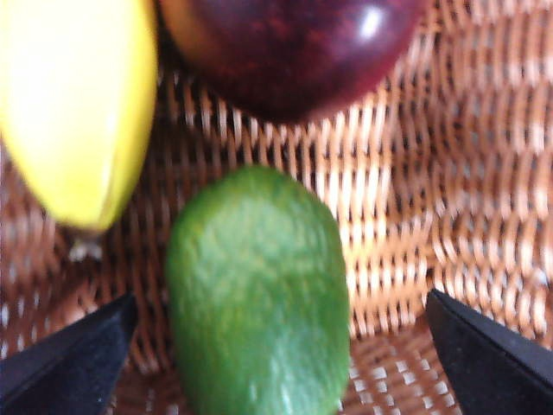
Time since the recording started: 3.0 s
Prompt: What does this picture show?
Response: It shows a close-up of a yellow banana, a dark maroon round fruit and a green avocado-like fruit in a brown woven basket, with dark gripper fingers at the edges.

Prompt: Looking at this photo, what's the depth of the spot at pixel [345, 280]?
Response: 4.7 inches

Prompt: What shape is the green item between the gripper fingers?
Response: A rounded oval

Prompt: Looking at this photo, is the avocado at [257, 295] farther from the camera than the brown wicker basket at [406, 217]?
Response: No

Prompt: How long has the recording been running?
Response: 3.0 s

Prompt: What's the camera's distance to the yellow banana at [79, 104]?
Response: 3.9 inches

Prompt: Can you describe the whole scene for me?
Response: The camera looks closely at a brown wicker surface holding a yellow banana, a shiny dark maroon fruit and a green oval fruit. Two dark gripper fingers reach in from the lower left and lower right, on either side of the green fruit. The image is a little blurry, with bright light on the banana.

